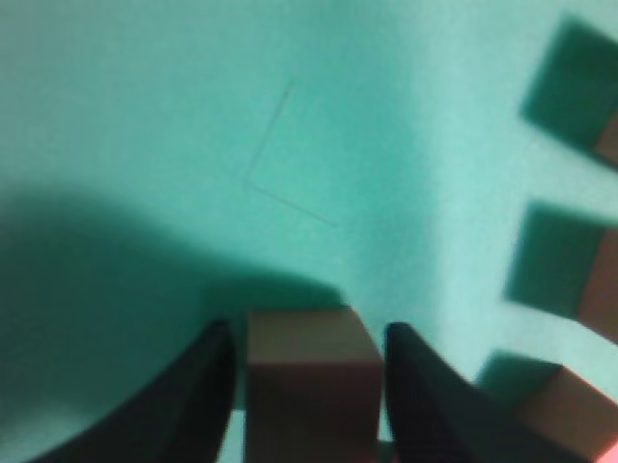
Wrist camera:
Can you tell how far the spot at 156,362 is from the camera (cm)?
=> 12.9 cm
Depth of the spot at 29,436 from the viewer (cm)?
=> 12.7 cm
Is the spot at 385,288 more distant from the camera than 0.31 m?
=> Nope
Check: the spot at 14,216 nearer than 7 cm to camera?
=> Nope
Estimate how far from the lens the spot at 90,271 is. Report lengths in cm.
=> 12.3 cm
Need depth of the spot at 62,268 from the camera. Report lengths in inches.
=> 4.8 in
